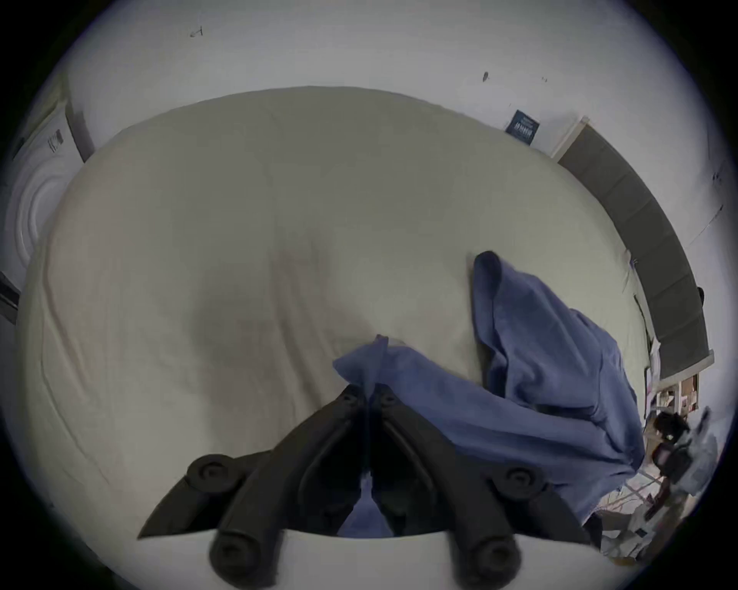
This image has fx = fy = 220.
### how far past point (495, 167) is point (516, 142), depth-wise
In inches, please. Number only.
9.1

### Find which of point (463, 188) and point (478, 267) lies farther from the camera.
point (463, 188)

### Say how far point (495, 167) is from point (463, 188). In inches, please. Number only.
7.2

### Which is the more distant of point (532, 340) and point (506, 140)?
point (506, 140)

